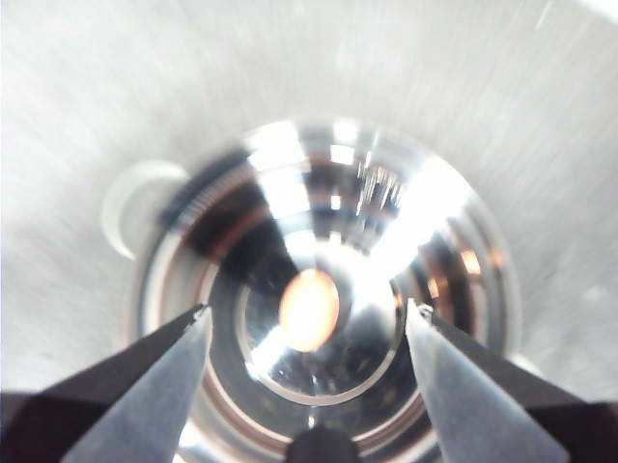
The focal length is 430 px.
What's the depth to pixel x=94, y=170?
42.6 cm
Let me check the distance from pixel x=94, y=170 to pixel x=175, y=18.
18.4 cm
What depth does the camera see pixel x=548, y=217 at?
40.4 cm
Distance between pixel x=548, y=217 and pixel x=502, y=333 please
19.6 cm
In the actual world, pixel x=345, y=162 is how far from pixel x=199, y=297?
13.8 cm
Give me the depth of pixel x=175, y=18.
46.6 cm
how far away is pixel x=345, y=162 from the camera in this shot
29.3 cm
